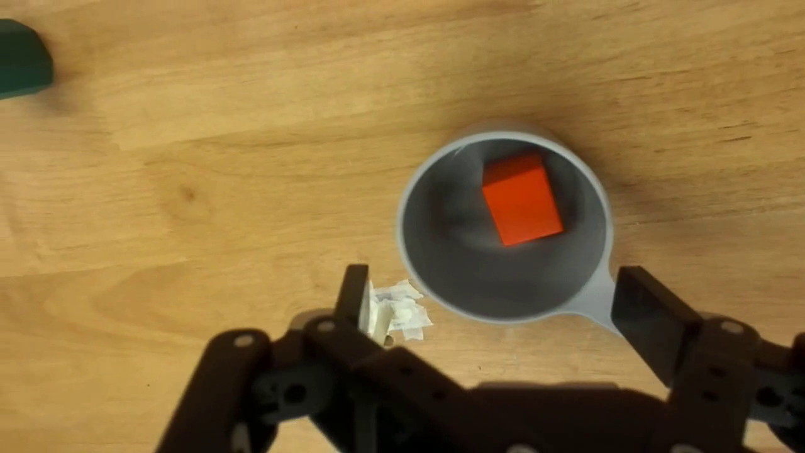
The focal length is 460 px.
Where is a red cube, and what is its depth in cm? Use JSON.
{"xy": [526, 205], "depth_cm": 20.5}
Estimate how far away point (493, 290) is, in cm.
22.1
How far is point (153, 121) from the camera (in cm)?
26.3
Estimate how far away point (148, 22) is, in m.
0.238
